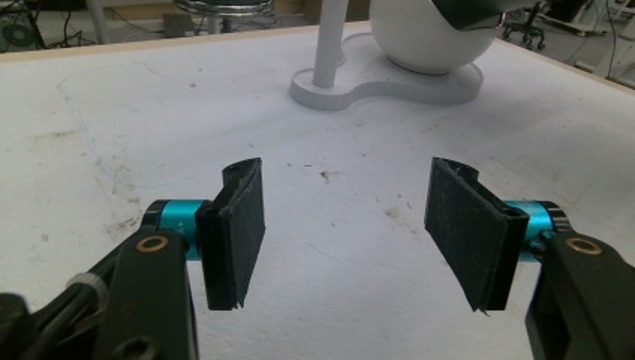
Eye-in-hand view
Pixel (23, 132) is 0.0 cm above the table.
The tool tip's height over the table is 6.4 cm.
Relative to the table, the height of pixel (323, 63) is 3.4 cm.
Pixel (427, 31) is 6.3 cm above the table.
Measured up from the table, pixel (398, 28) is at 5.7 cm.
